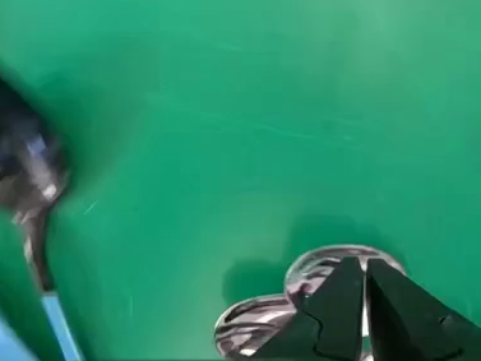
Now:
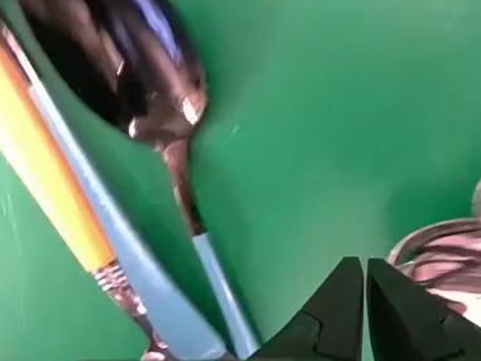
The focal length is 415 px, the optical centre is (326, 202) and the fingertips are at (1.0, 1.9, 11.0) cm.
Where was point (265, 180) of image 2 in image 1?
[116, 250]
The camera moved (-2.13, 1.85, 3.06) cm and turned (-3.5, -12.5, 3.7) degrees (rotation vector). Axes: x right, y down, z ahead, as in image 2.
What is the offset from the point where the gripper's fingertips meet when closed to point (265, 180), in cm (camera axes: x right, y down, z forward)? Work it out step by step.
Same point in image 1: (116, 250)
Lens distortion: small
Corrected for the turn = (116, 250) rotated by (3.5, 12.5, -3.7) degrees = (223, 231)
Shift in y = 231 - 180 = 51 px
Pixels from centre = 231 - 202 = 29 px
Depth = (focal length * move down - pixels from centre * move ahead) / shift = (415 * 1.85 - 29 * 3.06) / 51 = (767.75 - 88.74) / 51 = 679.01 / 51 = 13.3 cm
Right of the camera = (x - centre x) * depth / focal length = (265 - 326) * 13.3 / 415 = -2.0 cm
Down from the camera = (y - centre y) * depth / focal length = (180 - 202) * 13.3 / 415 = -0.7 cm
From the fingertips = (right, down, depth) - fingertips = (-2.0, -0.7, 13.3) - (1.0, 1.9, 11.0) = (-3.0, -2.6, 2.3) cm
Between the fingers? no
